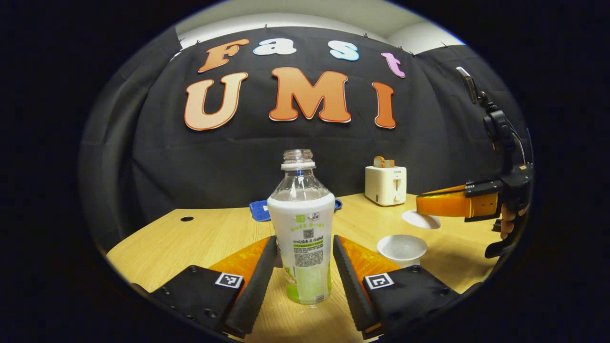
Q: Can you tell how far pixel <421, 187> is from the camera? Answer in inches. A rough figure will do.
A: 28 inches
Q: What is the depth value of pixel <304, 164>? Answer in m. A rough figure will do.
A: 0.11 meters
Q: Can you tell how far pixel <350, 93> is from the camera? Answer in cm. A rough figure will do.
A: 56 centimeters
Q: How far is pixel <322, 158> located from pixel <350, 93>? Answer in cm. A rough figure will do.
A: 36 centimeters
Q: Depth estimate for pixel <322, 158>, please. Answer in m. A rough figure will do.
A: 0.58 meters
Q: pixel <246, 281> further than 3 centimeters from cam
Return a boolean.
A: true
